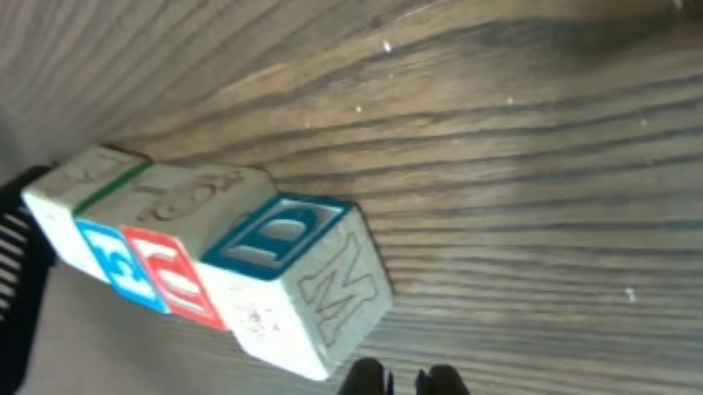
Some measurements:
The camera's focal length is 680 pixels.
Q1. how much farther is point 47,293 compared to point 626,118
A rough figure will do.
A1. about 0.33 m

Q2. Camera-to-point 565,239 range? A rough figure will do.
A2. about 0.13 m

Q3. For this image, is point 327,47 less than 0.09 m away from the camera? Answer yes or no.
A3. no

Q4. Distance of point 185,212 from the lens? A rough figure will do.
A4. about 0.18 m

Q5. I need the depth offset of point 473,189 relative to point 664,55, please. A rough figure will do.
A5. about 0.04 m

Q6. What's the 3D distance point 664,55 to point 473,189? A rough figure will do.
A6. about 0.05 m

Q7. Point 327,47 and point 626,118: distance? A rough figure will do.
A7. about 0.06 m

